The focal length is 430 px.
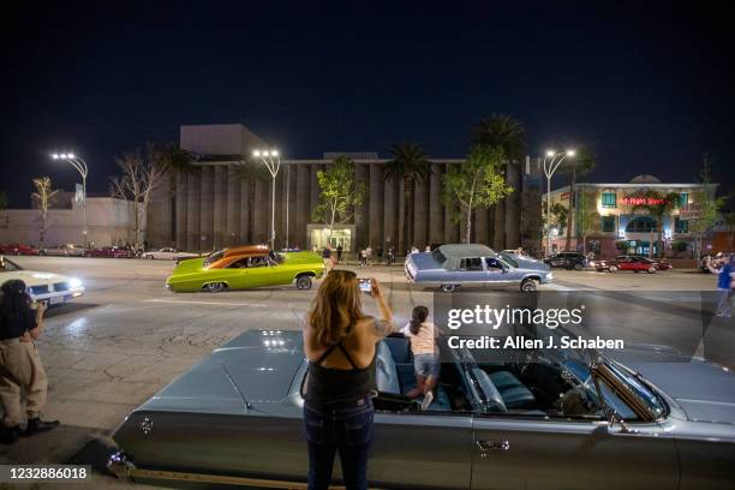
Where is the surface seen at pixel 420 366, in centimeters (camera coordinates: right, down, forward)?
(48, 109, 382)

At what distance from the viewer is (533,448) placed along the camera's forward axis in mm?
2613

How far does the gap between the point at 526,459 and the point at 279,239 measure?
53.7 meters

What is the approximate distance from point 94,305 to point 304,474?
11193 mm

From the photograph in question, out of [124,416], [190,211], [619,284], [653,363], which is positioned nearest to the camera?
[653,363]

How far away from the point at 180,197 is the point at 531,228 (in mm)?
45777

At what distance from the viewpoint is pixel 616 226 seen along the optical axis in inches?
2077

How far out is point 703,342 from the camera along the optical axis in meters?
6.79

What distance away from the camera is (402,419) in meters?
2.76

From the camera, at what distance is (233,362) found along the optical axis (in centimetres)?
360

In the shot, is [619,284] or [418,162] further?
[418,162]

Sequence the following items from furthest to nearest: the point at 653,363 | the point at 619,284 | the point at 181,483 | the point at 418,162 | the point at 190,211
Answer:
1. the point at 190,211
2. the point at 418,162
3. the point at 619,284
4. the point at 653,363
5. the point at 181,483

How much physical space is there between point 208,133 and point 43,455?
66.2m

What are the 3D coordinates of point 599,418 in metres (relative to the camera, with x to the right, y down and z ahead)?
(1.46, 1.09, 2.69)

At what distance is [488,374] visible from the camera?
12.5 ft

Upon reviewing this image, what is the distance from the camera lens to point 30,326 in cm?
408

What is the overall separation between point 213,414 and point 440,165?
5303 cm

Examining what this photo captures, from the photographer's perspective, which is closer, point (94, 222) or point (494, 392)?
point (494, 392)

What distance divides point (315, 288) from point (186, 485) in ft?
44.9

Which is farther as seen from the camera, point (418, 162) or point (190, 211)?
point (190, 211)

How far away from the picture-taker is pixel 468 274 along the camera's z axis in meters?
15.4

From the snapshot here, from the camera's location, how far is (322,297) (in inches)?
97.0

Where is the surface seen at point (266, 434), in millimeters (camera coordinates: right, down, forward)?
(-664, 1237, 2789)
